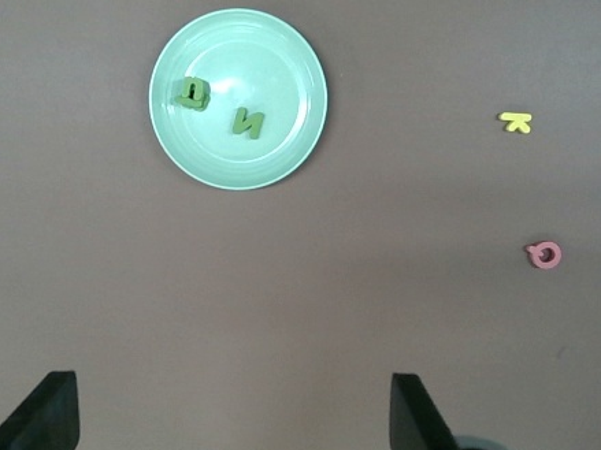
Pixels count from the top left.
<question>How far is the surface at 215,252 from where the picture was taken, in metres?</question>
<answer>about 0.640 metres</answer>
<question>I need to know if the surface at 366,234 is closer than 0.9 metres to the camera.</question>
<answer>yes</answer>
